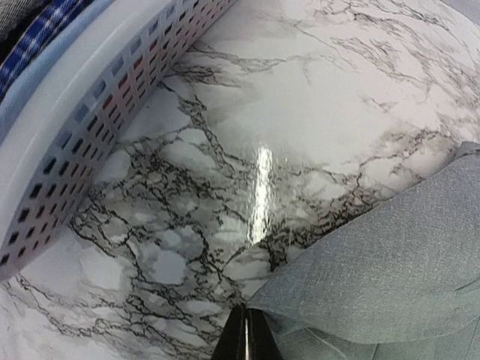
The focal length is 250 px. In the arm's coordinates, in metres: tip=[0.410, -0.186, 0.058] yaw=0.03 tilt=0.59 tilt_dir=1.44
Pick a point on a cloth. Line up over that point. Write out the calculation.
Cloth: at (392, 277)
Spot straight below the gripper: (238, 287)
Error right in the image: about 0.098 m
Error up in the image: about -0.001 m
Image right, in the arm's axes = (cos(yaw), sin(yaw)) = (cos(0.03), sin(0.03)) = (1.000, 0.030)
Image up, in the arm's axes = (-sin(yaw), cos(yaw)) = (-0.030, 1.000)
Move = error right * image right + error up * image up = 0.098 * (1.000, 0.030) + (-0.001) * (-0.030, 1.000) = (0.098, 0.002) m
Goal = tip + move = (0.410, -0.186) + (0.098, 0.002) = (0.508, -0.184) m
Distance to move = sqrt(0.098^2 + 0.002^2) = 0.098 m
Lined up already (within 0.02 m)? 0.098 >= 0.02, so no
